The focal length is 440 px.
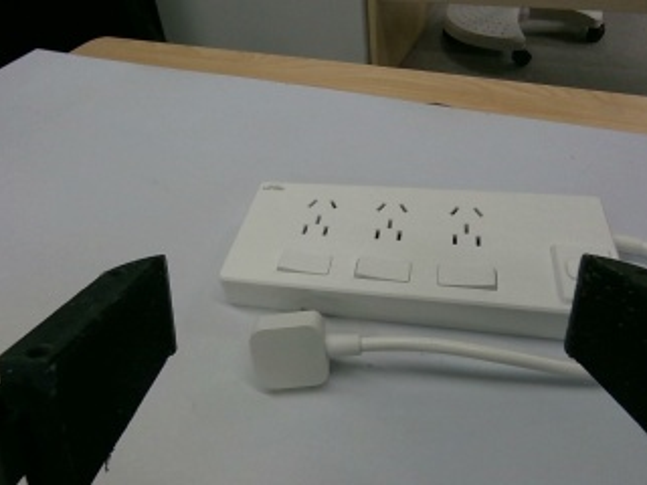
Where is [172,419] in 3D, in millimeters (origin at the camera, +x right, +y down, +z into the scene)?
(-76, 89, 221)

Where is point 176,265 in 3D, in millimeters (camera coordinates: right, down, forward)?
(-98, 15, 294)

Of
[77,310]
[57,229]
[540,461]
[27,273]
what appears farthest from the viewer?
[57,229]

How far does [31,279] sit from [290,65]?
0.359 metres

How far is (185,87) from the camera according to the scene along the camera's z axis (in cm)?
47.1

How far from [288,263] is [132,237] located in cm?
13.8

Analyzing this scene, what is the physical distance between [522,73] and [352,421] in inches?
66.47

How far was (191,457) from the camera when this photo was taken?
0.207 m

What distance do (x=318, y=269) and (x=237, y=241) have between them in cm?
5.8

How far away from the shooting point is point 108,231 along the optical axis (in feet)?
1.071

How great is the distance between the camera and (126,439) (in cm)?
21.7

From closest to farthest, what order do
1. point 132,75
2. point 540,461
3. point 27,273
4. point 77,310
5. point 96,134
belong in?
point 77,310
point 540,461
point 27,273
point 96,134
point 132,75

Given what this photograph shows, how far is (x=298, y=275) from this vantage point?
0.800 feet

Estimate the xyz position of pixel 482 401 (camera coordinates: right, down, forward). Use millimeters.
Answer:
(76, 76, 208)

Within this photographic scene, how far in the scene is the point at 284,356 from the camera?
212 millimetres

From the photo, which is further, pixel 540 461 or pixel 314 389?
pixel 314 389

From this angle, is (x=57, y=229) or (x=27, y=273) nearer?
(x=27, y=273)

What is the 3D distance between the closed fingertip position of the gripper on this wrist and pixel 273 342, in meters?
0.111

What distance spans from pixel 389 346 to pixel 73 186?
30.8 centimetres

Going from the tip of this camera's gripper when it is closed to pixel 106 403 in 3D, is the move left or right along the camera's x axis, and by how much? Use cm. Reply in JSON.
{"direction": "left", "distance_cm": 4.4}

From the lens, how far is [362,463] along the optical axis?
0.196 meters

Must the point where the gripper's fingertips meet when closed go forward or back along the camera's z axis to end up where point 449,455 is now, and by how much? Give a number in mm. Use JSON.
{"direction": "forward", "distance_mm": 81}

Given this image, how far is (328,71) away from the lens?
1.635 feet

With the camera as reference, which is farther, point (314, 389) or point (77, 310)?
point (314, 389)

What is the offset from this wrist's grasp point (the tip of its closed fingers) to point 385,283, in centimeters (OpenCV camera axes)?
(2.2, 1.5, 12.0)

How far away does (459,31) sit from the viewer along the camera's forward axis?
65.63 inches

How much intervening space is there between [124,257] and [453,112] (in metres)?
0.288
